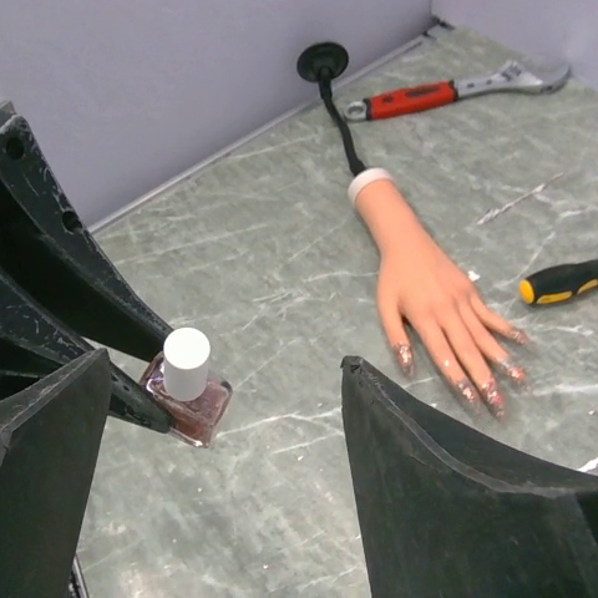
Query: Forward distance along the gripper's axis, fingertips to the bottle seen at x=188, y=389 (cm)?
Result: 1.8 centimeters
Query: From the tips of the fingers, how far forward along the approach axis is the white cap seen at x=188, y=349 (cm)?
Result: 2.2 centimeters
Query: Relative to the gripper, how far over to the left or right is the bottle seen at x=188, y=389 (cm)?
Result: Left by 1.4 centimeters
